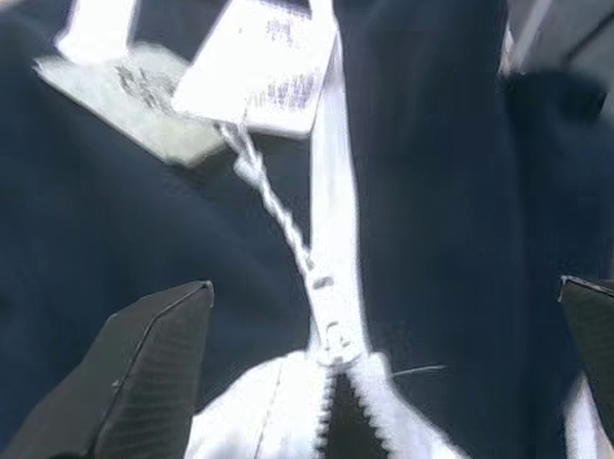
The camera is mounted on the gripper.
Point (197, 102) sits 203mm from the camera.
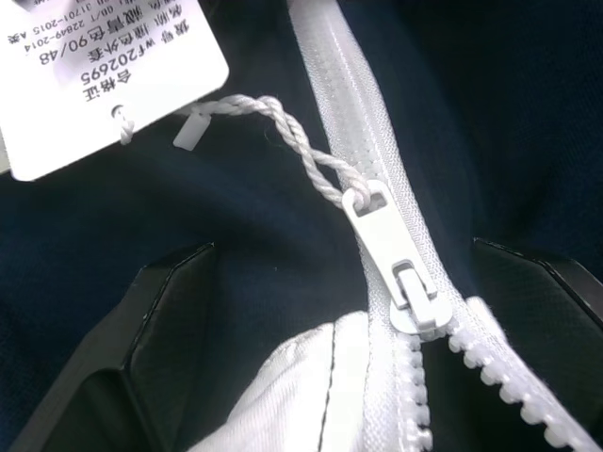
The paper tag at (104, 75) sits 91mm from the camera.
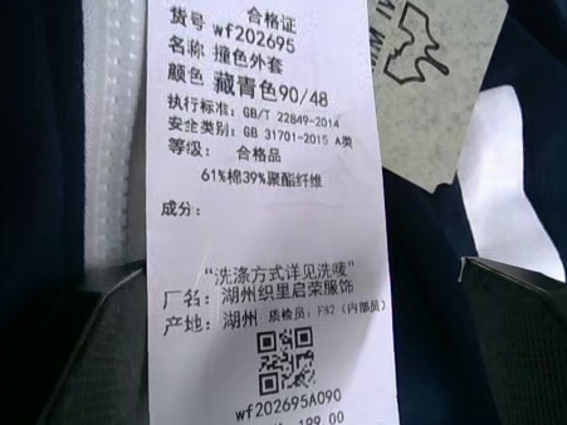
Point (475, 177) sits 145mm from the camera.
